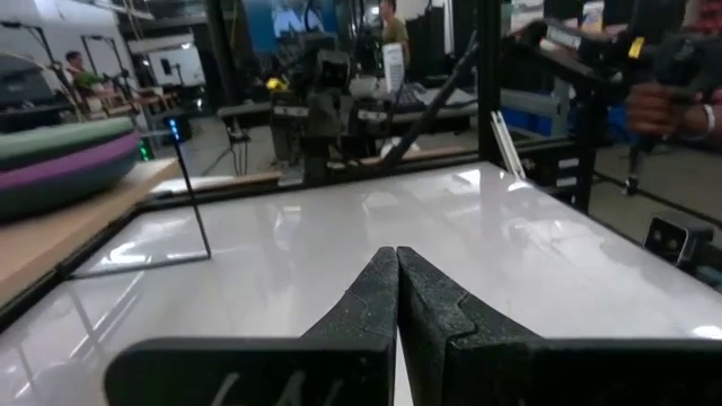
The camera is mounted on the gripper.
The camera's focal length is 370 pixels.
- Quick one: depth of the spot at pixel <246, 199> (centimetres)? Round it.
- 73 cm
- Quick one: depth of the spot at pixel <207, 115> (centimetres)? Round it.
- 415 cm
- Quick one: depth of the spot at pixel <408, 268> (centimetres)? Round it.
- 9 cm
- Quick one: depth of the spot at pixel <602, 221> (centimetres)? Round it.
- 47 cm
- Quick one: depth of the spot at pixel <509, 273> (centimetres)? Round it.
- 39 cm
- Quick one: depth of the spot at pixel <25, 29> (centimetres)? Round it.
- 340 cm
